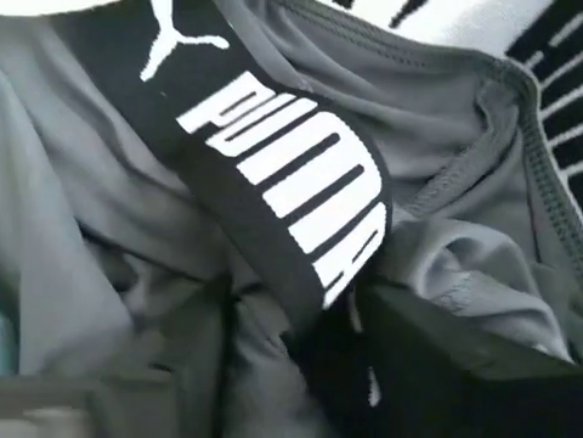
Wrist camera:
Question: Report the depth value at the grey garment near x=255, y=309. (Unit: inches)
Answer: 3.9 in from the camera.

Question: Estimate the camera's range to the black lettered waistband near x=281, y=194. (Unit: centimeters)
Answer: I'd say 9.7 cm.

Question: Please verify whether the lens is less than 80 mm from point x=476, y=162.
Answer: No

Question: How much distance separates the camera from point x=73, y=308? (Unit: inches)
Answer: I'd say 3.6 in.

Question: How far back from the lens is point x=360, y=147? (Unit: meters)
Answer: Close to 0.109 m.

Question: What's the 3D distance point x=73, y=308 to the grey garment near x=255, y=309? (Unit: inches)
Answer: About 1.8 in.

